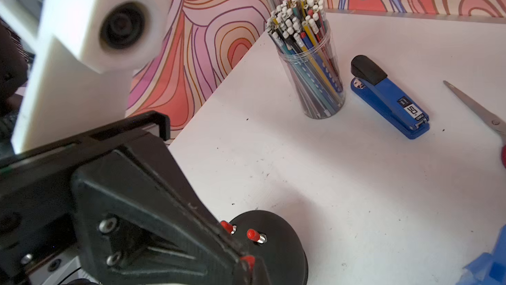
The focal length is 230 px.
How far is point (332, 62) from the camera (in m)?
0.374
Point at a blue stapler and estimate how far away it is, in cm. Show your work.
Pixel: (373, 86)
Opposite edges: (351, 65), (424, 132)
Apparent size = √((424 - 351)² + (132 - 65)²) = 99 px
True size ≈ 15.3 cm
Distance from the camera = focal length · true size / apparent size = 230 · 15.3 / 99 = 35.5 cm
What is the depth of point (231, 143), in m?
0.525
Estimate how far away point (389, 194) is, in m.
0.332
